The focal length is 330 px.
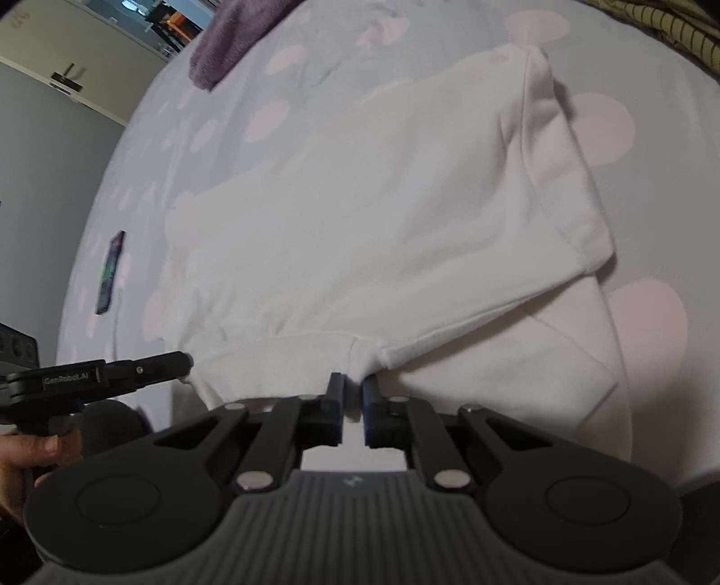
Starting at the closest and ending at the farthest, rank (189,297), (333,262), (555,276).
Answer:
(555,276)
(333,262)
(189,297)

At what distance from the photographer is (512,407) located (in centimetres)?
13.6

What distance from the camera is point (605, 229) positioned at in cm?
14.0

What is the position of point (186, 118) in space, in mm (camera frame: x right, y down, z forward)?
(-340, -376, 550)

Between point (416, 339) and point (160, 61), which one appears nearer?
point (416, 339)

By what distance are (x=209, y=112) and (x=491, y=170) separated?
21.05 inches

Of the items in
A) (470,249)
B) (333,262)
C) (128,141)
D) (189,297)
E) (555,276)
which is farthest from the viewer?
(128,141)

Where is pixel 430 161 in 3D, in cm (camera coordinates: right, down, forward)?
(4.1, -7.4, 16.3)

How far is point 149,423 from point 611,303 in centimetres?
46.8

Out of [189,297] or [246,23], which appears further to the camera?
[246,23]

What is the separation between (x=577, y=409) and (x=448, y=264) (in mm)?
99

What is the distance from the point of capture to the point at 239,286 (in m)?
0.236

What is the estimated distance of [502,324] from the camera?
14.5cm

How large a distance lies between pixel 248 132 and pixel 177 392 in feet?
1.055

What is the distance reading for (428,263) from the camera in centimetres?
16.2

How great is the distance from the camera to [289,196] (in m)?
0.231

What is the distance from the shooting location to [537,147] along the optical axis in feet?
0.473

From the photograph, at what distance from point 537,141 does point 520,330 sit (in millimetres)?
101

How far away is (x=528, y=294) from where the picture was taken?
131mm

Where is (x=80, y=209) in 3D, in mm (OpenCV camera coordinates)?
(-1530, -523, 1373)

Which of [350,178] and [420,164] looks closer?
[420,164]

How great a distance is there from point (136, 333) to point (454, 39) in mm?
534

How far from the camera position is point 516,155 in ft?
0.488
